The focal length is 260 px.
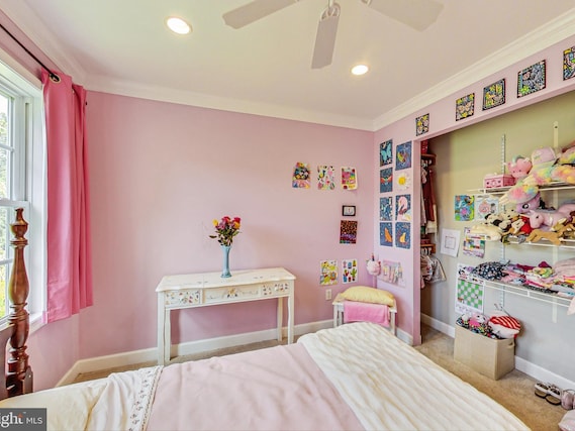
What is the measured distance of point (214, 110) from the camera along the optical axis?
2.46 m

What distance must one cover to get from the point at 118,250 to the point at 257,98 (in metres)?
1.83

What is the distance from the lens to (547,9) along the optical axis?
129 centimetres

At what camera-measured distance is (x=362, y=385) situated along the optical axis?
3.51 feet

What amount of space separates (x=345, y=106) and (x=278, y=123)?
70 cm

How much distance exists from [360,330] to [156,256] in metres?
1.82

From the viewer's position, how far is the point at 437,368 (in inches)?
46.5

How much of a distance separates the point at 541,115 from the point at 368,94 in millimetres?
1348

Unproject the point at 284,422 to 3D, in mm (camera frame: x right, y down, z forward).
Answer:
(-7, 745, 921)

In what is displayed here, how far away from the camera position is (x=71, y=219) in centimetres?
178

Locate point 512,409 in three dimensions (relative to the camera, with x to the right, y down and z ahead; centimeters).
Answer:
(153, 132, 166)

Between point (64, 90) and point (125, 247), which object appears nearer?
point (64, 90)

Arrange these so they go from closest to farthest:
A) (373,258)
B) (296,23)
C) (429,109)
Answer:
(296,23), (429,109), (373,258)

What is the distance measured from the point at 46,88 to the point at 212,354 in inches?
92.3

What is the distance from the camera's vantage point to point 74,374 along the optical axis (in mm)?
2120

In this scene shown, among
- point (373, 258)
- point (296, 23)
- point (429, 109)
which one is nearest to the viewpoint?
point (296, 23)

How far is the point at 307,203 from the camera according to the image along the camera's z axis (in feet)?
9.02

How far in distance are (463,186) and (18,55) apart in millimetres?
3482

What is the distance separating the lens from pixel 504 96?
166 cm

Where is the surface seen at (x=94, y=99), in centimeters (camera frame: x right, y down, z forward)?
(-157, -95, 218)

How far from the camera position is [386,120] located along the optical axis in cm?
277

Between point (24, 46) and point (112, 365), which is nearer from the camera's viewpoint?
point (24, 46)
